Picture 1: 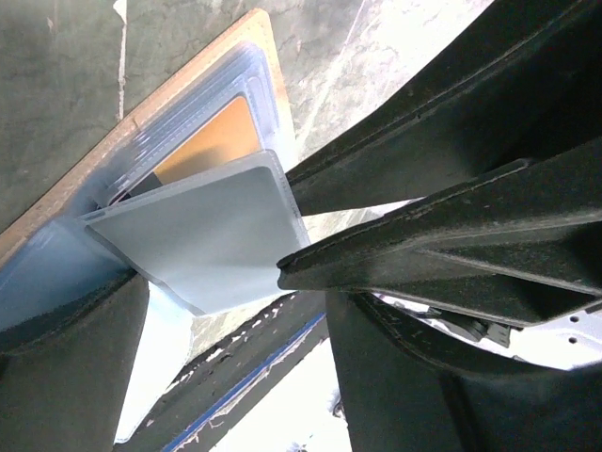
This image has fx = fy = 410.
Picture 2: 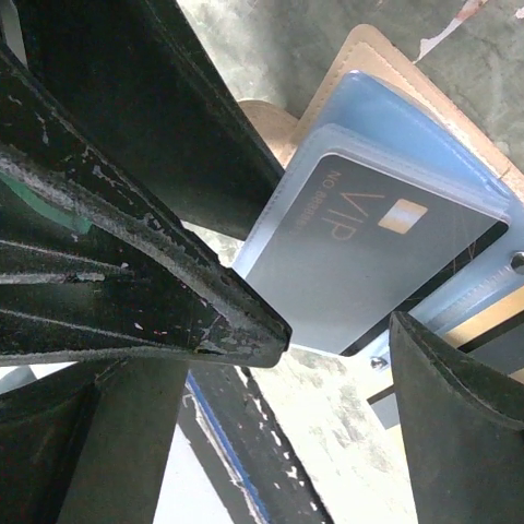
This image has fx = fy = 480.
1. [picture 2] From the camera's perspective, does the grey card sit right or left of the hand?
Right.
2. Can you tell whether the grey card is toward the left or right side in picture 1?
Left.
